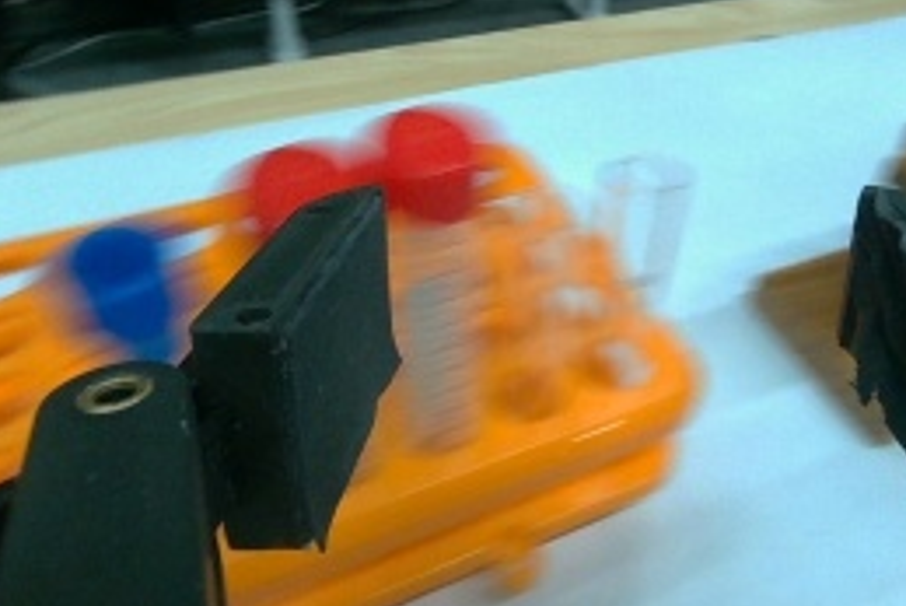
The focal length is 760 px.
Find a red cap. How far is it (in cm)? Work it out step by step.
Position in the image: (428, 134)
Opposite edges: (383, 166), (477, 166)
Apparent size = 477 − 383 = 94 px
Real size ≈ 1.5 cm
Depth = focal length × real size / apparent size = 760 × 1.5 / 94 = 12.1 cm
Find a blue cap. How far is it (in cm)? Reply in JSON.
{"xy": [113, 260], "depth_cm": 10.5}
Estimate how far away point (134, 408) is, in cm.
6.5
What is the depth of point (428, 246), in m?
0.128
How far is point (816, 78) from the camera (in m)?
0.422
